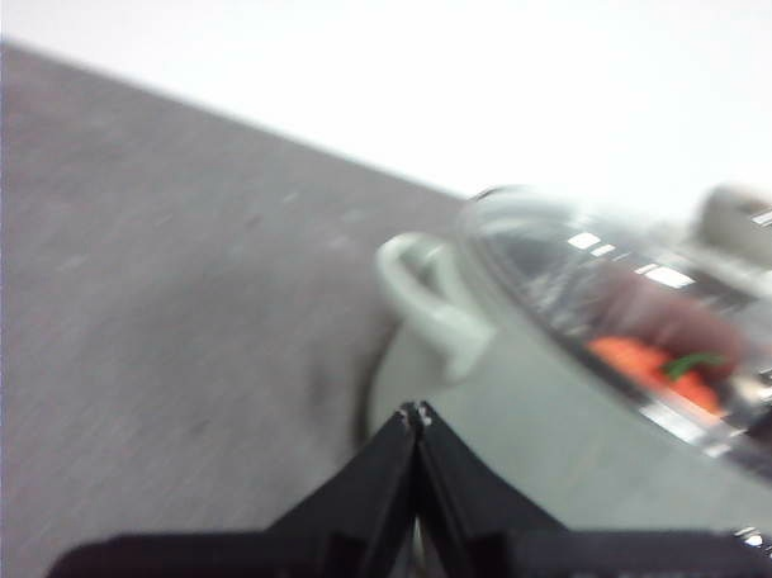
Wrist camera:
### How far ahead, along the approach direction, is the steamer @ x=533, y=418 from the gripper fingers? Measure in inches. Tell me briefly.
Approx. 2.6 in.

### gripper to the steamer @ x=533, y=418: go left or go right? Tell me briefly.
Right!

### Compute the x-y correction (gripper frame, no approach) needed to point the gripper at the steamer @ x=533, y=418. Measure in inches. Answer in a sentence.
It's 1.7 in to the right and 1.6 in down in the gripper's frame.

